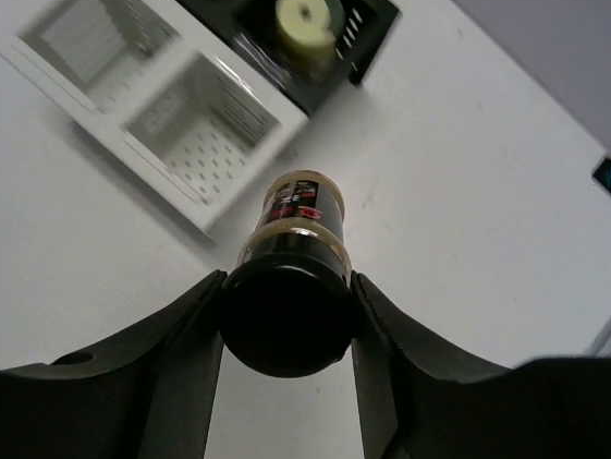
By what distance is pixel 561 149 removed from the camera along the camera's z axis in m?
0.457

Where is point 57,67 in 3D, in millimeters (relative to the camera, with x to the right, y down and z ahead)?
(-190, -124, 325)

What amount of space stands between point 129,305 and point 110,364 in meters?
0.355

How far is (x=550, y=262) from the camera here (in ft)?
1.456

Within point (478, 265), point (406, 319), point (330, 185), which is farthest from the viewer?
point (478, 265)

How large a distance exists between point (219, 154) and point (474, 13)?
1.021 feet

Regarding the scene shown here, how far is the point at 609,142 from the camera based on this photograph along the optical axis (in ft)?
1.491

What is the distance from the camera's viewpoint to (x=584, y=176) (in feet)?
1.501

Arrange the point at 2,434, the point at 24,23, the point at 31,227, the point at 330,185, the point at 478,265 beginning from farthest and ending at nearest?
1. the point at 478,265
2. the point at 31,227
3. the point at 24,23
4. the point at 330,185
5. the point at 2,434

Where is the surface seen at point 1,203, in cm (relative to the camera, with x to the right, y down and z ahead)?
(-28.2, -2.4, 39.3)

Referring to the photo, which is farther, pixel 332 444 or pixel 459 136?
pixel 459 136

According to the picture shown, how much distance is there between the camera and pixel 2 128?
0.399 m

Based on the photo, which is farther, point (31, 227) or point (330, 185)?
point (31, 227)

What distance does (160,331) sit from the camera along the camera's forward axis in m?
0.091

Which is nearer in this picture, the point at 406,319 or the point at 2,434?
the point at 2,434

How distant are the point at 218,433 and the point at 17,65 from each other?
336 mm

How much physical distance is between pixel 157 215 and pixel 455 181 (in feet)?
0.988

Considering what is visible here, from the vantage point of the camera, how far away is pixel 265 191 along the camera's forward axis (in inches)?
16.50

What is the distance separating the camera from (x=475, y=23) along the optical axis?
0.459 m

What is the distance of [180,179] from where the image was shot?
11.13 inches

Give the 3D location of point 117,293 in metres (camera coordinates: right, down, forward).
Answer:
(-0.176, 0.060, 0.395)

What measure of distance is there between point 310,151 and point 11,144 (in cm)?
28.4

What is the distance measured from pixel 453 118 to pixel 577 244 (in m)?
0.189
